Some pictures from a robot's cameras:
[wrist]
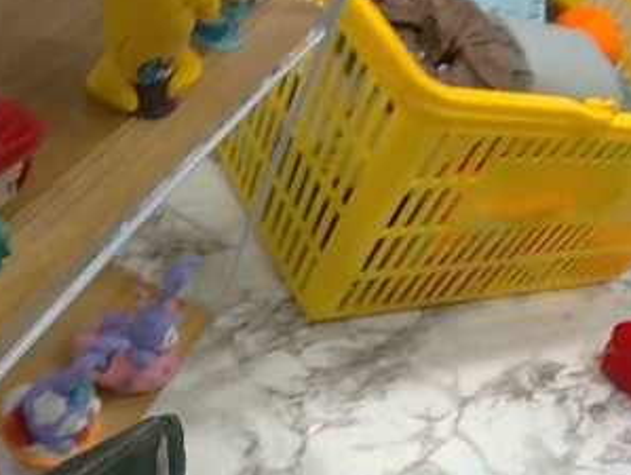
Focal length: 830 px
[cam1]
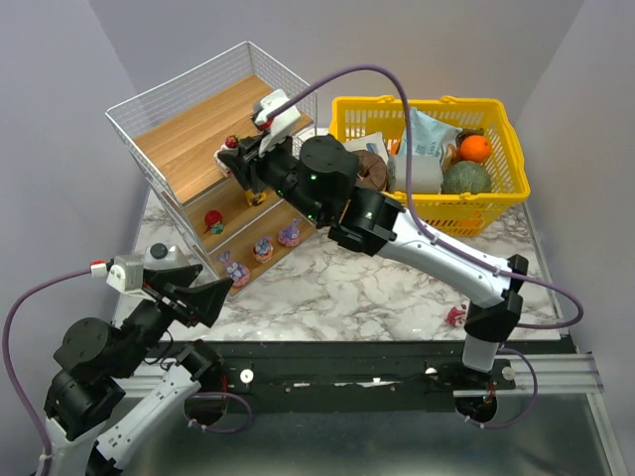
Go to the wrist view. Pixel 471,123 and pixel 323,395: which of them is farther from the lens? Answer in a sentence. Pixel 323,395, it's more distant.
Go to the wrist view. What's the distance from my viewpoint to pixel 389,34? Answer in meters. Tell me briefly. 0.48 meters, roughly.
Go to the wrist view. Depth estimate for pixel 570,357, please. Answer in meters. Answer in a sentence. That's 0.72 meters.
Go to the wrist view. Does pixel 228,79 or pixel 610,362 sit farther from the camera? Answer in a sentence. The farther one is pixel 610,362.
